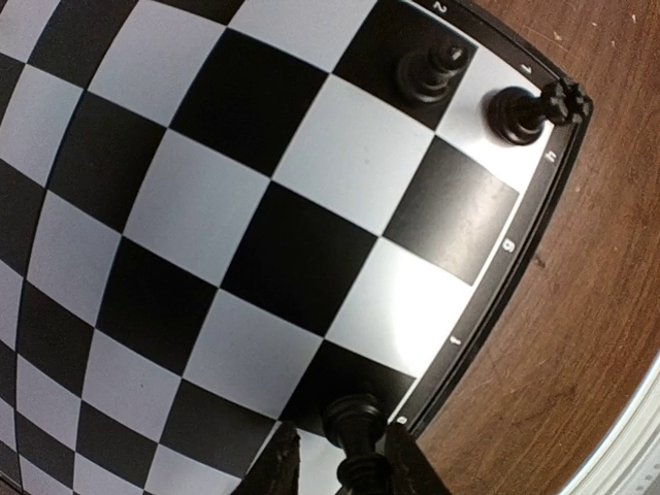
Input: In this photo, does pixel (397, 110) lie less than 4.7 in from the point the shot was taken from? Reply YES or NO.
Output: YES.
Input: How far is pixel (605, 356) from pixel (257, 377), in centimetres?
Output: 15.5 cm.
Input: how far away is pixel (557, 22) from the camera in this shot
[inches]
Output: 3.8 in.
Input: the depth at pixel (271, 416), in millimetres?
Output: 97 mm.
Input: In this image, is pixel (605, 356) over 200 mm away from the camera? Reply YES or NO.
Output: NO.
